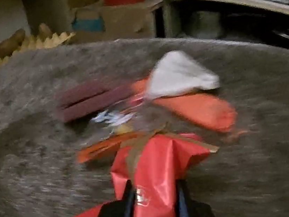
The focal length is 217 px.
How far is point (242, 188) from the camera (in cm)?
16.7
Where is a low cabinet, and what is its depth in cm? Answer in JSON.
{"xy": [259, 14], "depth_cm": 68.5}
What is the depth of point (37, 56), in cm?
41.2
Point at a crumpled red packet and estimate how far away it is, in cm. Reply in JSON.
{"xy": [157, 179], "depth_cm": 10.3}
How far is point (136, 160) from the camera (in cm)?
11.0
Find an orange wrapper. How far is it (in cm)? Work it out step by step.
Position in the image: (203, 109)
Endpoints: (170, 96), (235, 121)
Apparent size = √((235 − 170)² + (121 − 96)²) = 70 px
True size ≈ 8.0 cm
Distance from the camera = focal length × true size ÷ apparent size = 217 × 8.0 ÷ 70 = 24.8 cm
